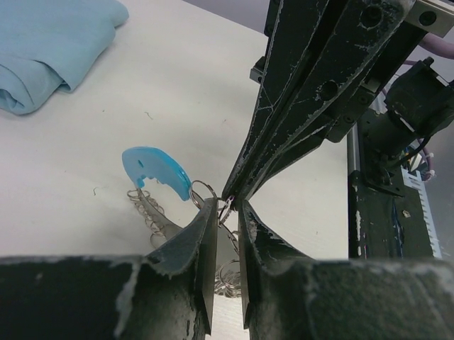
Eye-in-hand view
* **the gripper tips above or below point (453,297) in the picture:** above
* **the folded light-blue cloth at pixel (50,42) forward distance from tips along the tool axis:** 27 cm
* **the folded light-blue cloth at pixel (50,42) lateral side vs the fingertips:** left
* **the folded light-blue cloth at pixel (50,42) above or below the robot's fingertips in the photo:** above
